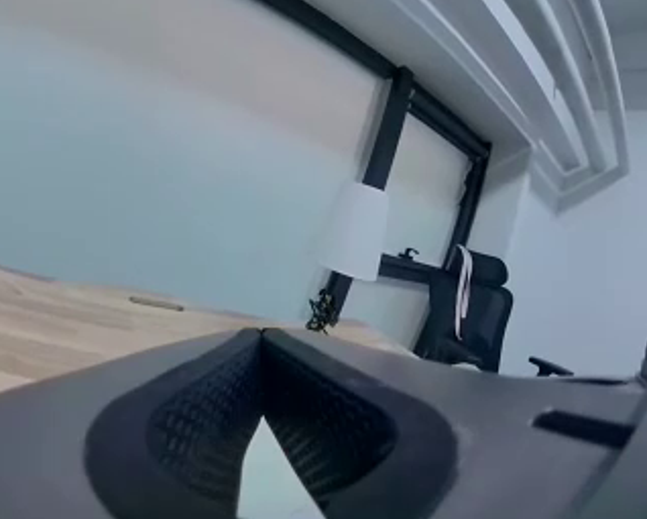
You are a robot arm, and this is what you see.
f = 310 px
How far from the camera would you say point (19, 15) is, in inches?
about 15.8 in
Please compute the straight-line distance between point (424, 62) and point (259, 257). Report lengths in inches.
about 39.5 in
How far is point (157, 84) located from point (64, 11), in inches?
about 14.5 in
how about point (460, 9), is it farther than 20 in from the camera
yep
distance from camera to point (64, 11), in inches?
about 18.6 in
